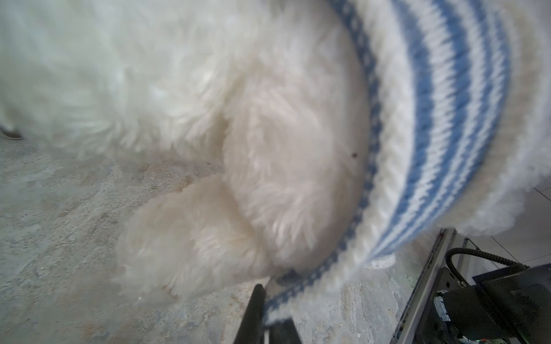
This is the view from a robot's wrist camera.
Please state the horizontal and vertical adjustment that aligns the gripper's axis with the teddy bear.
Aiming the tool tip at the teddy bear without moving forward requires 1.7cm to the right and 8.3cm up.
